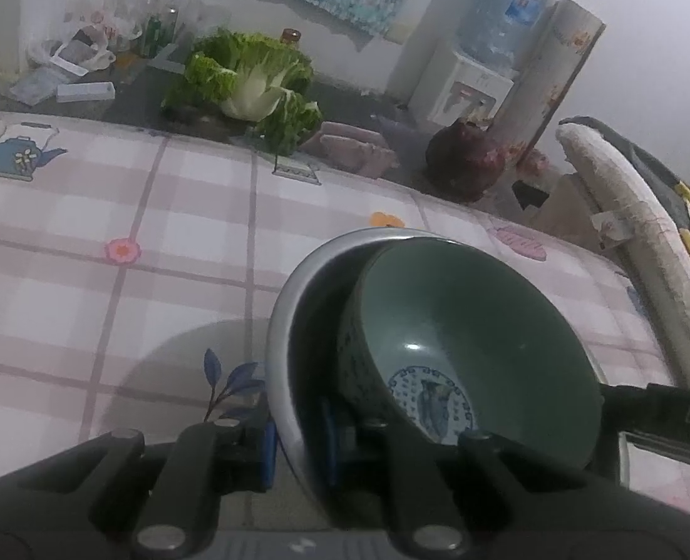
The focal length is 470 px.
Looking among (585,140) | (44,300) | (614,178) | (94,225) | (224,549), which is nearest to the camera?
(224,549)

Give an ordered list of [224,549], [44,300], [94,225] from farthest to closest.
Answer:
[94,225], [44,300], [224,549]

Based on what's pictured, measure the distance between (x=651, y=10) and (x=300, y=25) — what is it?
1.610 meters

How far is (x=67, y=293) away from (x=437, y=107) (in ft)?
5.736

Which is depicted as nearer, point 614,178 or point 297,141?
point 297,141

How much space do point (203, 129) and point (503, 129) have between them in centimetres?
170.7

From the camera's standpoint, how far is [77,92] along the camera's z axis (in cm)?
115.8

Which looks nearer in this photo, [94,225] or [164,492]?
[164,492]

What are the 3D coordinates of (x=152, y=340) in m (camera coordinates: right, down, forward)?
(-0.095, 0.030, 0.217)

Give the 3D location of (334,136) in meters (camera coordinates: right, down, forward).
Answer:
(-0.011, -0.176, 0.554)

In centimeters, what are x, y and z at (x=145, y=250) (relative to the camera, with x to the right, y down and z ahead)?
(-11.6, -1.8, 25.4)

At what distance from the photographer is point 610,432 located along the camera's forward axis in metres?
0.151

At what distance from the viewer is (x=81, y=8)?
4.344 ft

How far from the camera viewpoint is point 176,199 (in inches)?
11.52

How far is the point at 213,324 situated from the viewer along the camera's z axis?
0.238 m

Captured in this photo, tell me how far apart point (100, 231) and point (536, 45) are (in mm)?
1933

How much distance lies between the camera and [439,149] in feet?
1.783

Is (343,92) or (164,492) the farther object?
(343,92)

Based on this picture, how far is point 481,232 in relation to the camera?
1.381 feet

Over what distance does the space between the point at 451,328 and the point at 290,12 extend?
5.901 ft

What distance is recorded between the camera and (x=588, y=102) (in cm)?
187.4

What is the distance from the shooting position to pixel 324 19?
5.455 ft

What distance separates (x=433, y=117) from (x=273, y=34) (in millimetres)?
724
